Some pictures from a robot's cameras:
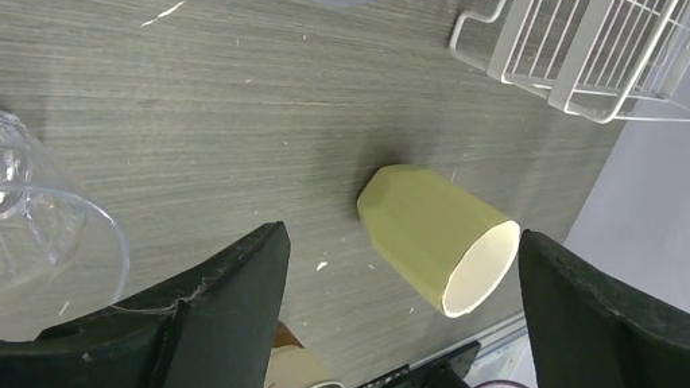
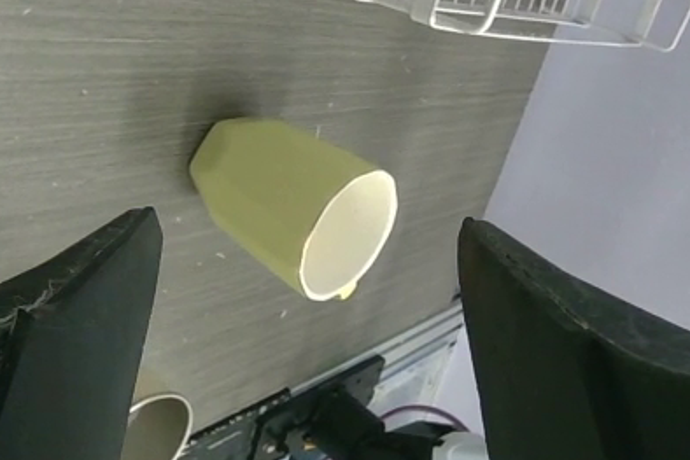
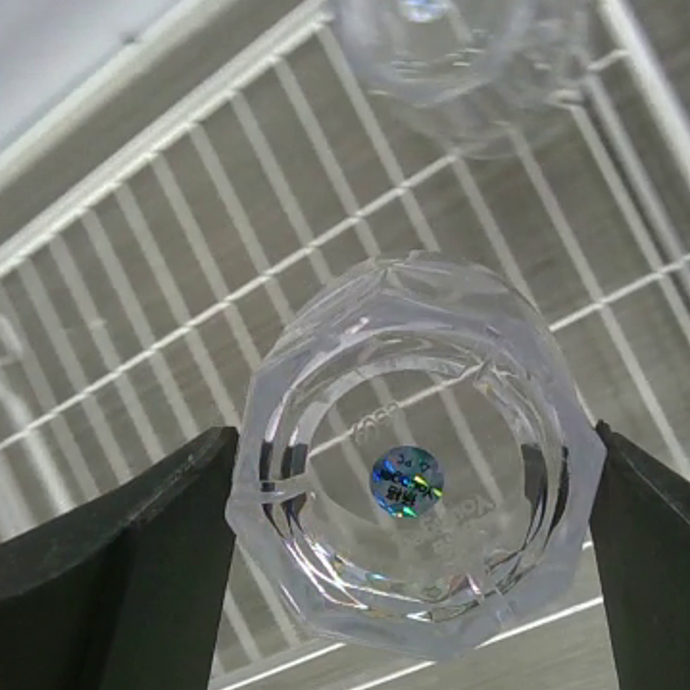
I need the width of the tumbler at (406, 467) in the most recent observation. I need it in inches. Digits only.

2.4

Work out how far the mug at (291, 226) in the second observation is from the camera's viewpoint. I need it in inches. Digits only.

14.2

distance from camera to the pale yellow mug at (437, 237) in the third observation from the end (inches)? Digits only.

14.1

